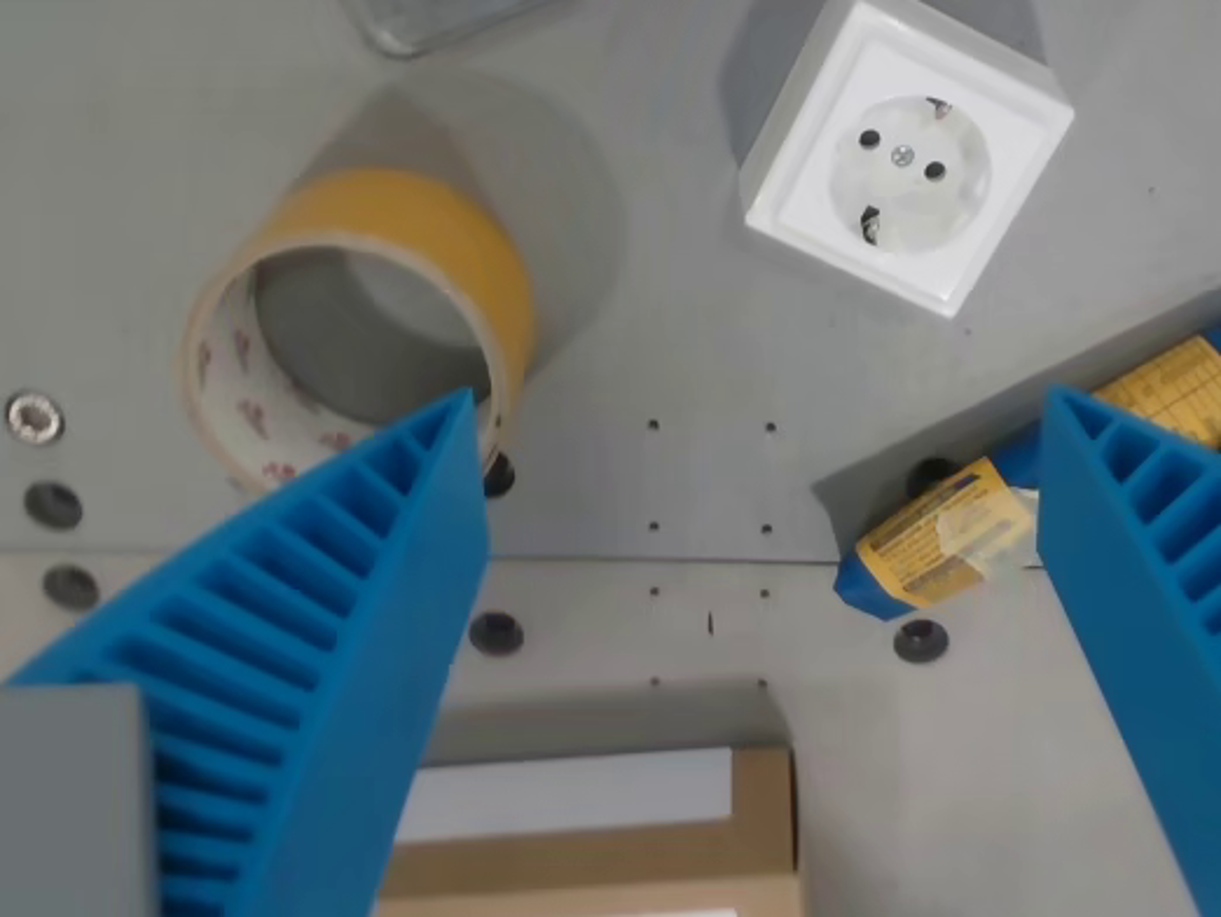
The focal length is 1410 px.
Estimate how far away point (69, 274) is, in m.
0.41
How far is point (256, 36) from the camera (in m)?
0.38
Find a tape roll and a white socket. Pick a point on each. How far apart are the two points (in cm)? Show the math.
Tape roll: pixel (258, 415), depth ~ 39.8 cm
White socket: pixel (913, 132), depth ~ 35.8 cm
Difference across the image ~ 19.3 cm
Depth difference = 39.8 - 35.8 = 4.0 cm
Straight-line distance = sqrt(difference across the image**2 + depth difference**2) = sqrt(19.3**2 + 4.0**2) = 19.7 cm
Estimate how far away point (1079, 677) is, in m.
0.47
